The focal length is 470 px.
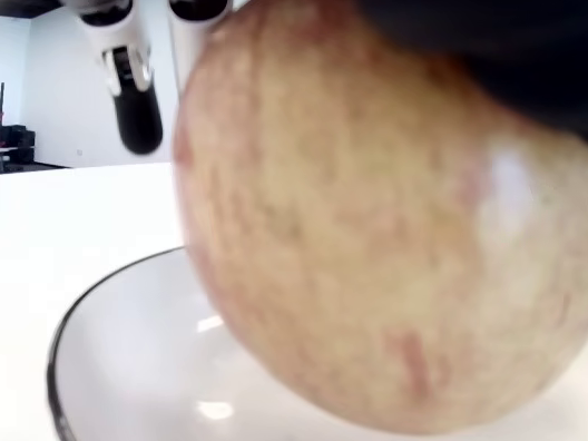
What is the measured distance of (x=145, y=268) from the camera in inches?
4.89

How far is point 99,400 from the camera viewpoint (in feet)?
0.266

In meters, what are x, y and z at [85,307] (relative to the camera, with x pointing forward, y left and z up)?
(0.093, 0.045, -0.019)

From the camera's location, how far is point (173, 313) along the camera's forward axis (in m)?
0.125

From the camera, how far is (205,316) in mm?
135

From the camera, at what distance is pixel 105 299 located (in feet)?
0.337

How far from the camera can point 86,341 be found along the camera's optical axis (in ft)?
0.285

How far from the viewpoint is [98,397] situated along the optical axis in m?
0.081

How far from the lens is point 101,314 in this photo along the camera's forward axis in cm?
9.9

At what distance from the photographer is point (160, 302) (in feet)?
0.404

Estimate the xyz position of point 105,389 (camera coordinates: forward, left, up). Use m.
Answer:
(0.086, 0.039, -0.035)
